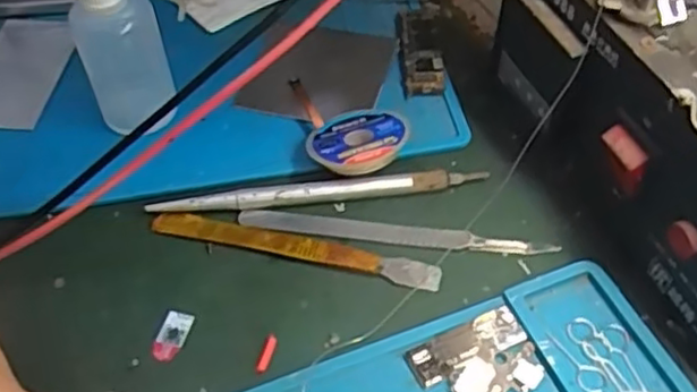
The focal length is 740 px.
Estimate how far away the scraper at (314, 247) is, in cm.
30.4
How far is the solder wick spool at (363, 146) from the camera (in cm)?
32.8
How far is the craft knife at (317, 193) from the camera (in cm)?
31.9
